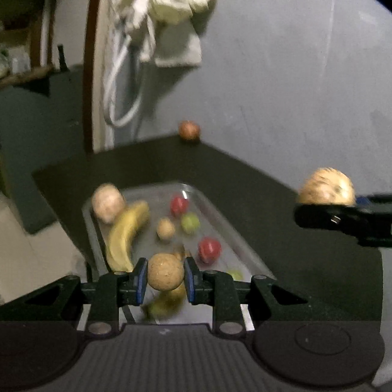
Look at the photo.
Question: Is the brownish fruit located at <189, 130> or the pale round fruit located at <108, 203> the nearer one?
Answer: the pale round fruit

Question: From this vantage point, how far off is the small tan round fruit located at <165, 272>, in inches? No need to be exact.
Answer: approx. 5 in

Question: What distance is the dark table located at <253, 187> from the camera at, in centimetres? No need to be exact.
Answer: approx. 48 cm

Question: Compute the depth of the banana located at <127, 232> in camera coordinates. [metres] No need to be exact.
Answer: approx. 0.28 m

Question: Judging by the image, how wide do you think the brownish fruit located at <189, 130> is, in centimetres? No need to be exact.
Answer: approx. 6 cm

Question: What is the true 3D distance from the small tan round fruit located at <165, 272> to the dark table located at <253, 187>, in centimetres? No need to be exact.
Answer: approx. 41 cm

